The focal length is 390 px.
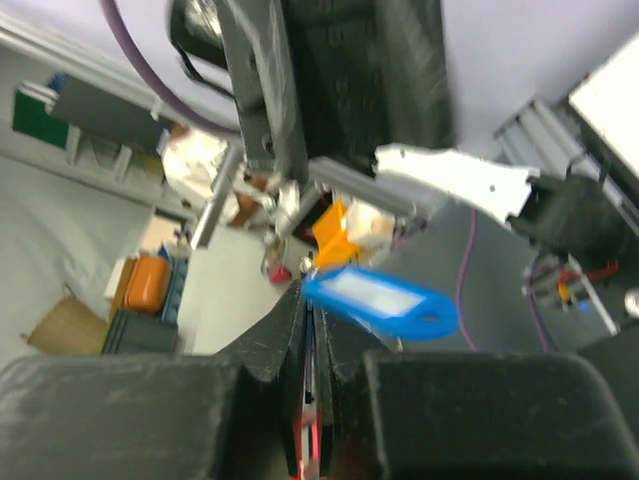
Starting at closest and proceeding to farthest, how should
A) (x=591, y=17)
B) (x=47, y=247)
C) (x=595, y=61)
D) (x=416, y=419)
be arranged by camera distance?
(x=416, y=419), (x=591, y=17), (x=595, y=61), (x=47, y=247)

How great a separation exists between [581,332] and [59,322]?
2140mm

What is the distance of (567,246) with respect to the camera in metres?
0.394

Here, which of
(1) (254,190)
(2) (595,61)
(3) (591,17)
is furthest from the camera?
(1) (254,190)

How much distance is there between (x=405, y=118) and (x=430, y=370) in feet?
0.409

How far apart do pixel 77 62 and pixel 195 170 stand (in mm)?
829

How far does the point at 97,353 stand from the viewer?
190.4cm

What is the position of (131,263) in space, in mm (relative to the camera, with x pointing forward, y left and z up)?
(2322, 1105, -147)

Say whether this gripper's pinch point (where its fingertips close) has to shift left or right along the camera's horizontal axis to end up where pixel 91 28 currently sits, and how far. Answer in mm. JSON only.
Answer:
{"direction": "left", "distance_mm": 314}

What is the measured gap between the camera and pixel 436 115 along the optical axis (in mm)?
108

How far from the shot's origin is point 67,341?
1877 mm

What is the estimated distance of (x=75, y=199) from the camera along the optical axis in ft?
8.671

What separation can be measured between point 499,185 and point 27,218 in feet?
9.223

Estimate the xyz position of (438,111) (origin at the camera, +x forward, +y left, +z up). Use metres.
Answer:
(0.107, -0.033, 0.035)

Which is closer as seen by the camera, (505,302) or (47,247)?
(505,302)

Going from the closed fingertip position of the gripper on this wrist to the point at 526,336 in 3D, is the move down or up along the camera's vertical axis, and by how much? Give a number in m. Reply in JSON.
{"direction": "down", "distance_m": 0.113}

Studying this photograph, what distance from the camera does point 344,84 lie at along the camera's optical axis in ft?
0.497

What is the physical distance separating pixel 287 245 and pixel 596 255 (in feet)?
7.683

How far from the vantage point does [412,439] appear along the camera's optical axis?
0.095 feet

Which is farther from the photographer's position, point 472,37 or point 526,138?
point 526,138

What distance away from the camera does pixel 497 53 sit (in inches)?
23.38

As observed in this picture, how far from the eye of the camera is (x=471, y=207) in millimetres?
696

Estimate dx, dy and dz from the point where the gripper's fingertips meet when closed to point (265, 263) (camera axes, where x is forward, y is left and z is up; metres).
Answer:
(2.747, 0.381, -0.164)

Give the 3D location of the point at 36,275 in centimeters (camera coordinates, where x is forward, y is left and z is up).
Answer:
(225.7, 163.2, -21.4)

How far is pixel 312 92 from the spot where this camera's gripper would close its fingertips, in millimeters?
75

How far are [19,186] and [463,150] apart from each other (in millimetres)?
2814

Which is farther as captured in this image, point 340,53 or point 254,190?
point 254,190
